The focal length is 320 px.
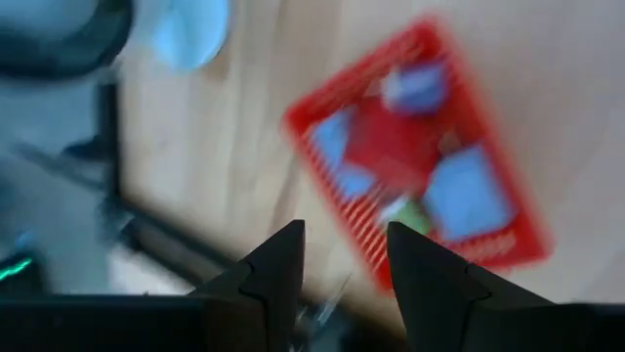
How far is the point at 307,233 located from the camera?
1.028 ft

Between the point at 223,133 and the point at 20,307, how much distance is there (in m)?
0.294

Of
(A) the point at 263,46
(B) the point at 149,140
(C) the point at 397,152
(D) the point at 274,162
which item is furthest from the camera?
(B) the point at 149,140

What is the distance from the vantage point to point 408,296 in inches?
3.36

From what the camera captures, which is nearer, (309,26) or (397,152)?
(397,152)

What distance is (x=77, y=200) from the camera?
45.8 centimetres

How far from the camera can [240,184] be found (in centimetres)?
32.8

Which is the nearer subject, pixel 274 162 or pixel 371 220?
pixel 371 220

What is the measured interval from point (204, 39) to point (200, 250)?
23.0cm

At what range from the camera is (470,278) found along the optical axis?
66 millimetres

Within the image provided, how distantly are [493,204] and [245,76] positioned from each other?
0.225m

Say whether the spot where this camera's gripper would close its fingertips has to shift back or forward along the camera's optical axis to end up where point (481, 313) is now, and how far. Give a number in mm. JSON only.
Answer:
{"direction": "back", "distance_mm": 55}

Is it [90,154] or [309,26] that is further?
[90,154]

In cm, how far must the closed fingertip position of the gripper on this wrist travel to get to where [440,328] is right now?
4.7

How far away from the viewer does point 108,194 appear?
1.321 feet

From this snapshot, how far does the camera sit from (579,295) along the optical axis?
0.753ft

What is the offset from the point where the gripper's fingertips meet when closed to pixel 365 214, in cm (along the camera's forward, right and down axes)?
(13.3, 2.8, 0.8)

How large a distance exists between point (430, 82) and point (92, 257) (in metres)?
0.566

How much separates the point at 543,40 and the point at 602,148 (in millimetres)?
77

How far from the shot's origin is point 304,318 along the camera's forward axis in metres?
0.328

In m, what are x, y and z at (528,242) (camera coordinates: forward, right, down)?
(0.186, 0.127, 0.038)

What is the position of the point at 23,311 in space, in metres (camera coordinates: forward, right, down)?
(0.035, -0.033, 0.015)

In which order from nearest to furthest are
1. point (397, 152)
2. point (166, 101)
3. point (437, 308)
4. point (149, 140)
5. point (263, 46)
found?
point (437, 308)
point (397, 152)
point (263, 46)
point (166, 101)
point (149, 140)

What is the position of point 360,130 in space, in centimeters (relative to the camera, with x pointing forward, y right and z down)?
(20.4, 2.9, -3.1)

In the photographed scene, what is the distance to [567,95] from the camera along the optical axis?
19.6cm

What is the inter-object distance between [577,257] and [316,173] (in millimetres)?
195

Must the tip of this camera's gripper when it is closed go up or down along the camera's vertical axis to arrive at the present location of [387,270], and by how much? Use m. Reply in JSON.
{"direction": "down", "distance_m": 0.050}
